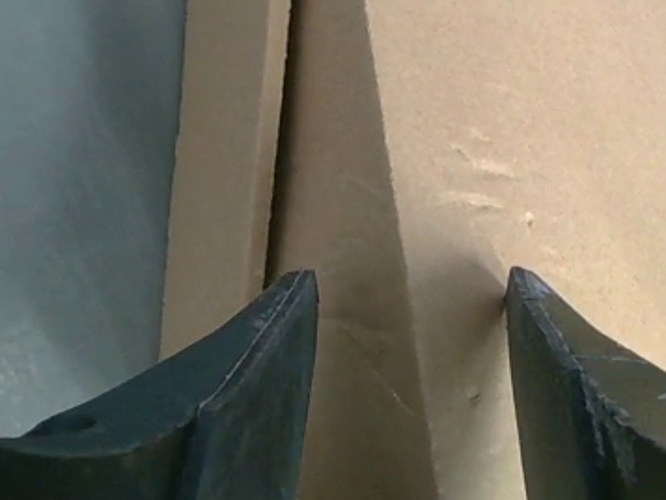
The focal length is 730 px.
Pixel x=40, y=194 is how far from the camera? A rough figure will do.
21 centimeters
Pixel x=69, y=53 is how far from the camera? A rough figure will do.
20 centimeters
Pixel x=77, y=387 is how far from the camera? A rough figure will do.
22 centimeters
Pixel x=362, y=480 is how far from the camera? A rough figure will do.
15 centimeters
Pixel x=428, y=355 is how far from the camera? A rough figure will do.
14 centimeters
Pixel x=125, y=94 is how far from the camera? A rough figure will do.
21 centimeters
